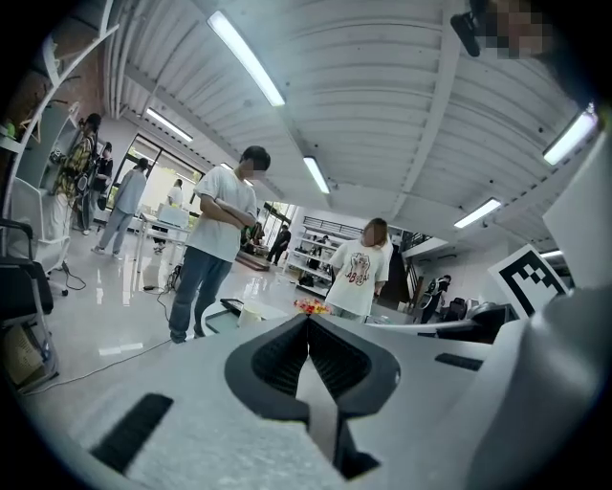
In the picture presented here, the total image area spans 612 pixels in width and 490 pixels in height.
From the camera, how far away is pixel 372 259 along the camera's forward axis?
1.123 m

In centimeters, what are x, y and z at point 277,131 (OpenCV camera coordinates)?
(-48.7, -192.8, 208.4)

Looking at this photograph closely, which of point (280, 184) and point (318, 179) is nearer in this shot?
point (318, 179)

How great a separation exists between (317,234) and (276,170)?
2.113 meters

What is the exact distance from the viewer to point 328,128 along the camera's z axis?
5.842 ft

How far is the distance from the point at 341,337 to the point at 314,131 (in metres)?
2.571

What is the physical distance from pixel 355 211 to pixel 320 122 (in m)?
2.864

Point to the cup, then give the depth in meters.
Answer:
(251,313), 0.475 meters

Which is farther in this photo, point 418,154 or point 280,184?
point 280,184

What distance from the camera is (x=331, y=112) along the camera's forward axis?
1480mm

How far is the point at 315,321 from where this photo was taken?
0.095m

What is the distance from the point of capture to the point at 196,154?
10.218ft

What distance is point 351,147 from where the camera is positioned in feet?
6.594

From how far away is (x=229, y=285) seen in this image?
2.376 m

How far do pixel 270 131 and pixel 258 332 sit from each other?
2950 mm

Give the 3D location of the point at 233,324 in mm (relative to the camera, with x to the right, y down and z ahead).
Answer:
(-277, 310, 478)

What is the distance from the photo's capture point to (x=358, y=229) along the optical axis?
14.519 ft

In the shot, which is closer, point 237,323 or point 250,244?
point 237,323
